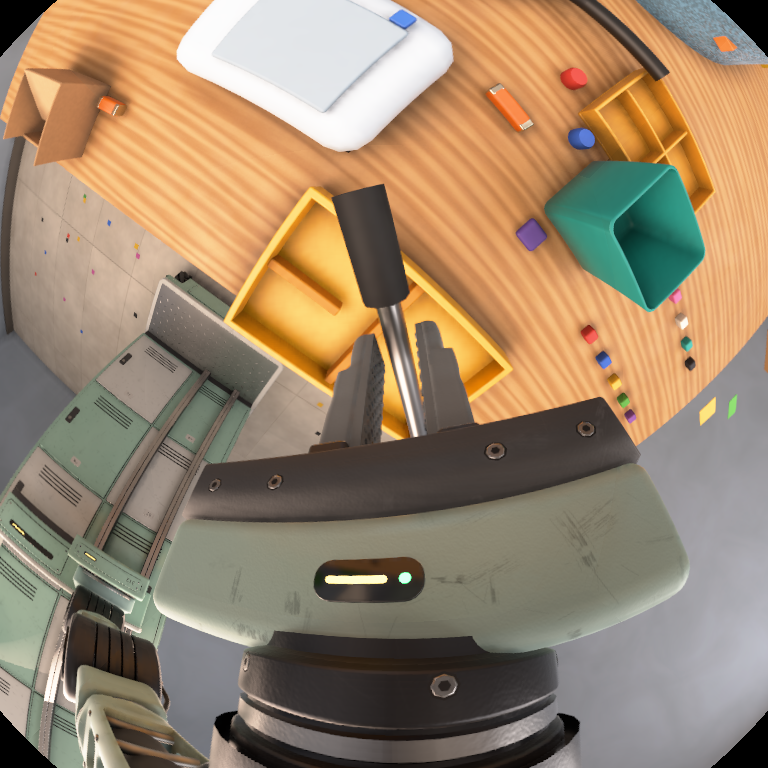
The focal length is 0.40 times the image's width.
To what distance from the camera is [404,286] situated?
0.126 meters

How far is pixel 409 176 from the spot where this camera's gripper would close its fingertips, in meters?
0.177

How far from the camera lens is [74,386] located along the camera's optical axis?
1366mm

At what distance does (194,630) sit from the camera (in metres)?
1.156

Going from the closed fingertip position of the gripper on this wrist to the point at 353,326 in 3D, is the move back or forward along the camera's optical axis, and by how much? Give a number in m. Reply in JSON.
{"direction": "forward", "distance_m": 0.155}

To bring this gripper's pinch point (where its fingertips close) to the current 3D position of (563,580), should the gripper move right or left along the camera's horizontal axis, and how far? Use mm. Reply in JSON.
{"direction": "right", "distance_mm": 19}

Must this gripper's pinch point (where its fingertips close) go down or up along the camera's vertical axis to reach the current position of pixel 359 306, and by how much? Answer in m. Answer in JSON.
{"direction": "up", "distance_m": 0.057}

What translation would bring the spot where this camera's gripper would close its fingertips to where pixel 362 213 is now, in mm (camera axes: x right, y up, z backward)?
(-16, 44, 50)

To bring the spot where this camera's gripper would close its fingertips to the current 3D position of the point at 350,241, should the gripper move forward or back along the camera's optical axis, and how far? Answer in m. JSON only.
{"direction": "back", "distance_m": 0.041}

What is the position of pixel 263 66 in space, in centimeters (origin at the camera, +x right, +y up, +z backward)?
(-8.5, 22.3, -11.6)

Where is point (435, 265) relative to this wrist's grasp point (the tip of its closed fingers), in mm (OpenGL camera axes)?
(41, 93, -121)

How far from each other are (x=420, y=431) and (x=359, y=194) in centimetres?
13.3

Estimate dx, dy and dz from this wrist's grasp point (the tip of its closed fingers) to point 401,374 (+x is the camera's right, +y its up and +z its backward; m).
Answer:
(0.001, -0.015, -0.003)

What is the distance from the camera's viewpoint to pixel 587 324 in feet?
0.971

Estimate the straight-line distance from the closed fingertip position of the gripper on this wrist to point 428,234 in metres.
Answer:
0.160

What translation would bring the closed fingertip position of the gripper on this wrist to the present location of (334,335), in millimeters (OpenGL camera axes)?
(-59, 31, -161)

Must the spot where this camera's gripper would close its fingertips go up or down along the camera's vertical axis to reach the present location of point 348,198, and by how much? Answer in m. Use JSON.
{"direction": "up", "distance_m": 0.049}

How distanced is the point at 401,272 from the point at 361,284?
18 mm

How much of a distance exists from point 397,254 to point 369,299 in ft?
0.074

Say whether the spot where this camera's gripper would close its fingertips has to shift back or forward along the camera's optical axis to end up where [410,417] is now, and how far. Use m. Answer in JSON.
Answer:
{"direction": "forward", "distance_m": 0.023}
